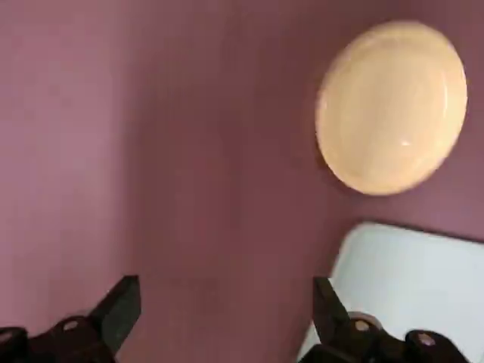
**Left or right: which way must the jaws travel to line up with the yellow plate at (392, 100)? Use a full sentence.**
With respect to the fingers, the yellow plate at (392, 100) is located on the right.

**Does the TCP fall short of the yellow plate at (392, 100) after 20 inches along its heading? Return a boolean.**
false

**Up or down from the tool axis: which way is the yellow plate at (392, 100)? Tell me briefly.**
It's up in the gripper's frame.

